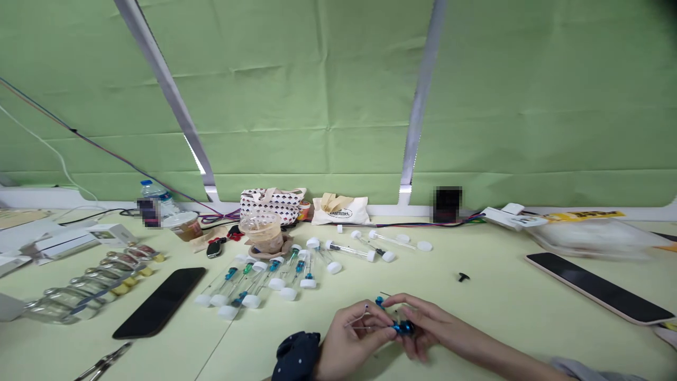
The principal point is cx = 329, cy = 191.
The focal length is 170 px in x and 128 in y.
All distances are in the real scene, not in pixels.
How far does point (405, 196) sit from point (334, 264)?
1.255 feet

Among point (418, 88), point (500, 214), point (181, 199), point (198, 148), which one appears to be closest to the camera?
point (418, 88)

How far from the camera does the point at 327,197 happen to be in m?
0.578

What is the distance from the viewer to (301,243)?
50.2 centimetres

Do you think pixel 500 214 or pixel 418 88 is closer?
pixel 418 88

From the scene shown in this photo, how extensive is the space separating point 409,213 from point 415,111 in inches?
16.87

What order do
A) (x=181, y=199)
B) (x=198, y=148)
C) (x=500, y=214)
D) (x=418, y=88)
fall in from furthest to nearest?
(x=181, y=199)
(x=198, y=148)
(x=500, y=214)
(x=418, y=88)

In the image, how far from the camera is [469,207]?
55.5 centimetres

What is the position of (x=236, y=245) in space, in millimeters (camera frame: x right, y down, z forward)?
(-302, 231, 546)

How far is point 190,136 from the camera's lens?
2.087ft

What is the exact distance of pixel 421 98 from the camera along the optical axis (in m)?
0.462

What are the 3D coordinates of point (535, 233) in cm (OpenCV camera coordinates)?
(58.2, 15.6, 47.3)

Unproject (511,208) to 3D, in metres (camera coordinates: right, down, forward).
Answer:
(0.549, 0.068, 0.506)

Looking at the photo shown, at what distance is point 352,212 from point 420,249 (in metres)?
0.240

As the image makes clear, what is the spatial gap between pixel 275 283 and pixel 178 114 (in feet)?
2.530

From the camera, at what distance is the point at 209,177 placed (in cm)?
74.4

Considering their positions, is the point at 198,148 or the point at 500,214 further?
the point at 198,148

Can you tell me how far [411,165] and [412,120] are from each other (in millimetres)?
184

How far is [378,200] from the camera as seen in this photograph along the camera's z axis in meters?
0.602

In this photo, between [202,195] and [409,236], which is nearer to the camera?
[409,236]

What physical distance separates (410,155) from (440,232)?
1.124ft

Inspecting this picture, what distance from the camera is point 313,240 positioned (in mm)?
463

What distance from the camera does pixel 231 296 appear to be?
14.13 inches
